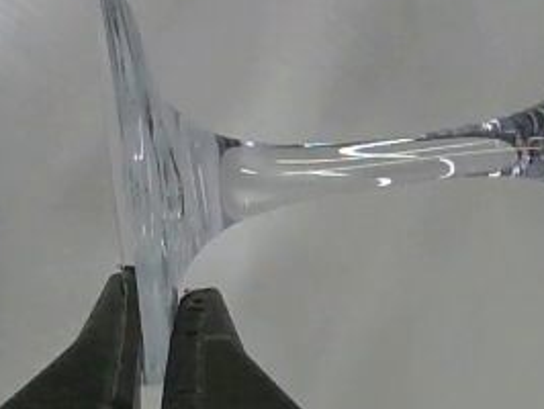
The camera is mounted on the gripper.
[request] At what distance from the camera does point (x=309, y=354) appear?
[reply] Roughly 28.9 centimetres.
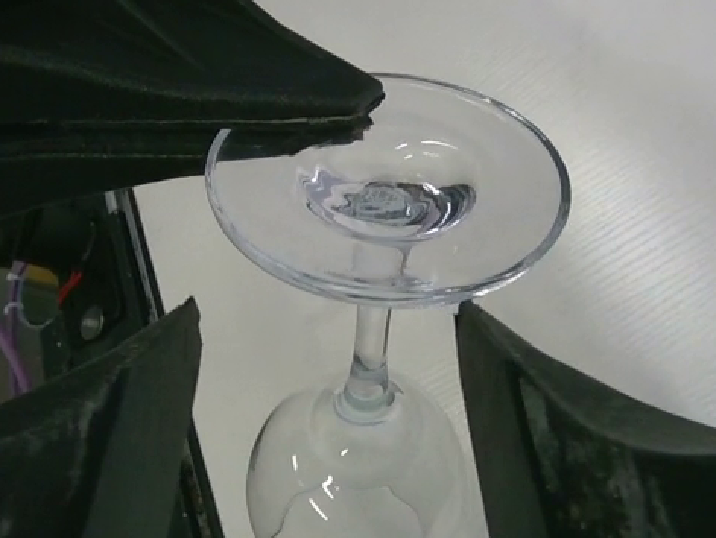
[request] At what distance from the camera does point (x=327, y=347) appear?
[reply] Roughly 39.6 centimetres.
